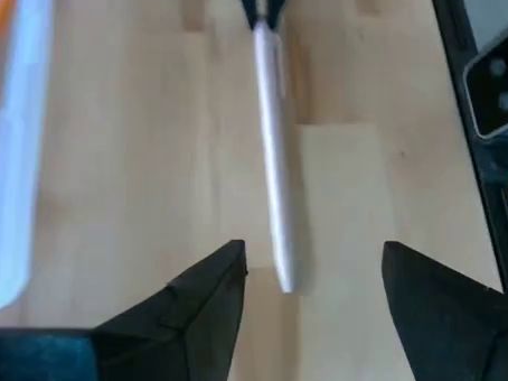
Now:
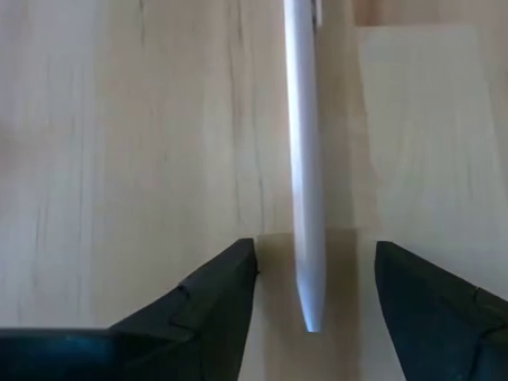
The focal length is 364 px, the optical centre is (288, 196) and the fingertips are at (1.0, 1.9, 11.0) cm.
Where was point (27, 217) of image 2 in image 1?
[68, 259]
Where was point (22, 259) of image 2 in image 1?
[65, 288]
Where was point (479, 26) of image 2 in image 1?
[378, 126]
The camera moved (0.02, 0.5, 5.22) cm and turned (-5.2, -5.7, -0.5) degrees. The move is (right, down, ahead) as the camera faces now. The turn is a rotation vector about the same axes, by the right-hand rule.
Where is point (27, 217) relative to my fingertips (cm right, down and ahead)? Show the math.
Same point in image 1: (68, 259)
Lens distortion: small
With the camera's turn undone = (68, 259) rotated by (5.2, 5.7, 0.5) degrees = (116, 221)
Shift in x = 116 − 27 = 89 px
Pixels from centre = 116 − 288 = -172 px
Depth = (focal length × move right − pixels from centre × move ahead) ÷ shift = (364 × 0.02 − (-172) × 5.22) ÷ 89 = (7.28 − (-897.84)) ÷ 89 = 905.12 ÷ 89 = 10.2 cm
Right of the camera = (x − centre x) × depth ÷ focal length = (27 − 288) × 10.2 ÷ 364 = -7.3 cm
Down from the camera = (y − centre y) × depth ÷ focal length = (217 − 196) × 10.2 ÷ 364 = 0.6 cm
Offset = (right, down, depth) − fingertips = (-7.3, 0.6, 10.2) − (1.0, 1.9, 11.0) = (-8.3, -1.3, -0.8) cm
Is that point where the fingertips would close? no
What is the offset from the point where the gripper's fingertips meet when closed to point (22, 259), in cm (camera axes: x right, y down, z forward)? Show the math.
Same point in image 1: (65, 288)
Lens distortion: small
With the camera's turn undone = (65, 288) rotated by (5.2, 5.7, 0.5) degrees = (115, 248)
Shift in x = 115 − 22 = 93 px
Pixels from centre = 115 − 288 = -173 px
Depth = (focal length × move right − pixels from centre × move ahead) ÷ shift = (364 × 0.02 − (-173) × 5.22) ÷ 93 = (7.28 − (-903.06)) ÷ 93 = 910.34 ÷ 93 = 9.8 cm
Right of the camera = (x − centre x) × depth ÷ focal length = (22 − 288) × 9.8 ÷ 364 = -7.2 cm
Down from the camera = (y − centre y) × depth ÷ focal length = (259 − 196) × 9.8 ÷ 364 = 1.7 cm
Offset = (right, down, depth) − fingertips = (-7.2, 1.7, 9.8) − (1.0, 1.9, 11.0) = (-8.2, -0.2, -1.2) cm
Is that point where the fingertips would close? no
